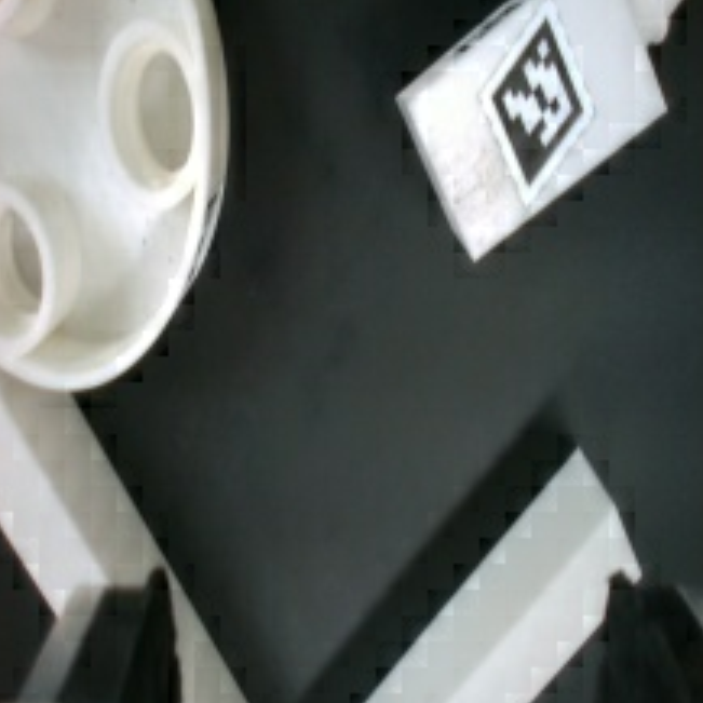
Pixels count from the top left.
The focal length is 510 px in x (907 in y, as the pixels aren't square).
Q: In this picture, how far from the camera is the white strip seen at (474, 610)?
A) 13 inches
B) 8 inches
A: B
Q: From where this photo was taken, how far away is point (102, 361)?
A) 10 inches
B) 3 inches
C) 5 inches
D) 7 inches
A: D
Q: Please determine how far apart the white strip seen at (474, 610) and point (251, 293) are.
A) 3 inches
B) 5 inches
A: B
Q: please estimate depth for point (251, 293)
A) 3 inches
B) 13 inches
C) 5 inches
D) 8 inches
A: D
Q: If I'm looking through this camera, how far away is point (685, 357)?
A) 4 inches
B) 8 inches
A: B
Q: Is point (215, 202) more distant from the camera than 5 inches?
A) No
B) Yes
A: B
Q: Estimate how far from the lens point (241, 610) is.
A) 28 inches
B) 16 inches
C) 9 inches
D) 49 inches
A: C
